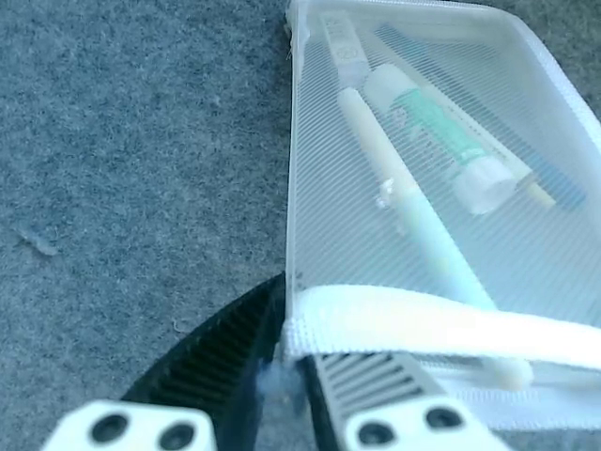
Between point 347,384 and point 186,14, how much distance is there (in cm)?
22.8

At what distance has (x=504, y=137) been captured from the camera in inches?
8.57

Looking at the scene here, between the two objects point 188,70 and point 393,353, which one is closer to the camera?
point 393,353

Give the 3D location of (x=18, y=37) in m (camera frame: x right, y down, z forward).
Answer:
(-0.163, -0.109, 0.243)

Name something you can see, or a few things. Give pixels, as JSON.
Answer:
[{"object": "pale pen", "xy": [413, 216]}, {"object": "glue stick", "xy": [436, 142]}]

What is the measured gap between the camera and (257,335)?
0.349 feet

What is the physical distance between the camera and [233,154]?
24.2 cm

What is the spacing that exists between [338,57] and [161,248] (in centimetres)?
14.3

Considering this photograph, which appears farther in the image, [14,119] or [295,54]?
[14,119]

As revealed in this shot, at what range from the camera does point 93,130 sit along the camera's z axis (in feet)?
0.800

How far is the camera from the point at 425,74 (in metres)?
0.223

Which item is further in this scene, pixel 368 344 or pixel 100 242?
pixel 100 242

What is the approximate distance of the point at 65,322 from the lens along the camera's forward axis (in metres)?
0.246

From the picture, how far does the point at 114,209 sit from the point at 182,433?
0.198 metres

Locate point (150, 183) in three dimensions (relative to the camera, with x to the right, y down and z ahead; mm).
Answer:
(-87, -24, 244)

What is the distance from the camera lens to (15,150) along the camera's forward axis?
0.245m

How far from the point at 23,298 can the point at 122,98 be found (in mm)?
129

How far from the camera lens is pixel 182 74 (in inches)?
9.50
